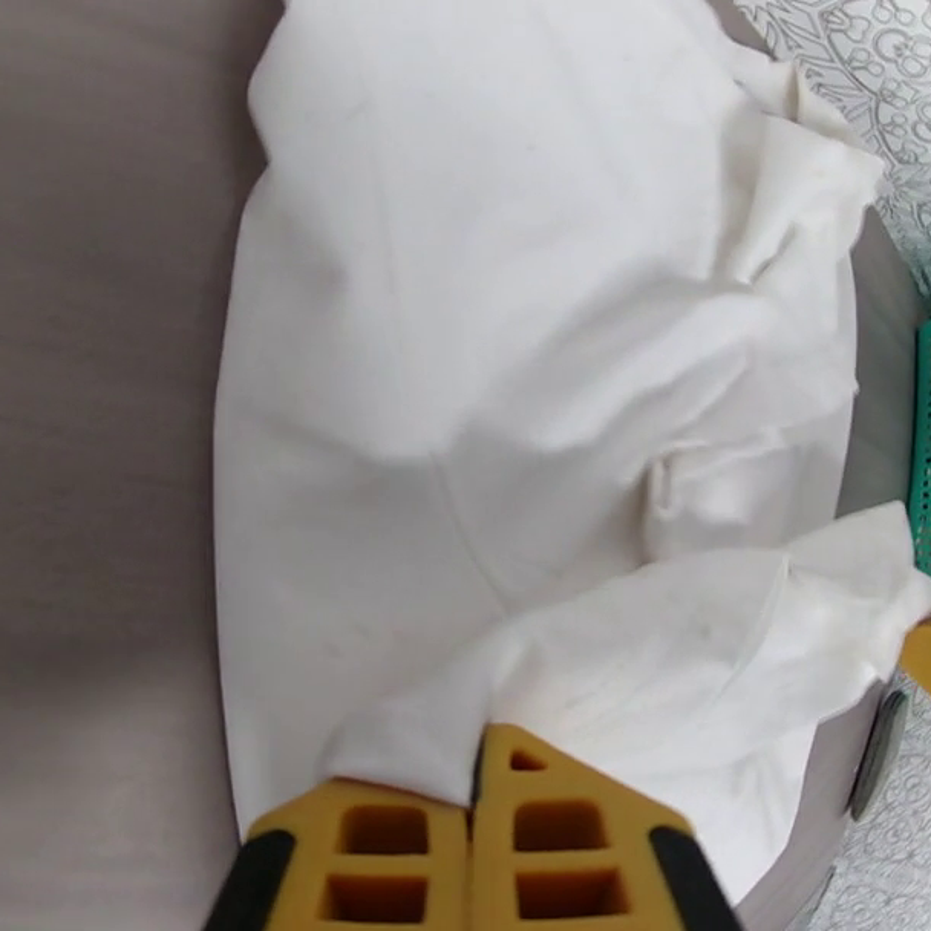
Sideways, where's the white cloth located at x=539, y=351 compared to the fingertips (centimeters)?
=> Right: 1.9 centimeters
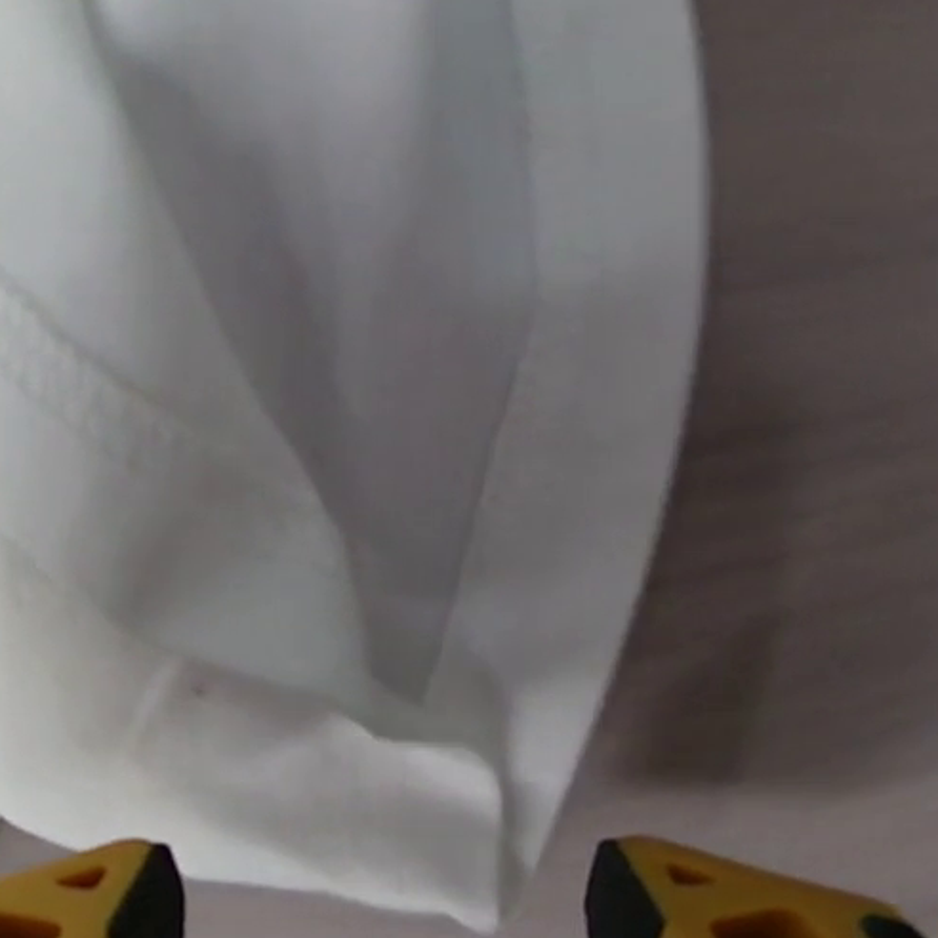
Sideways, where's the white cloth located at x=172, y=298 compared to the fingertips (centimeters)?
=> Left: 3.0 centimeters
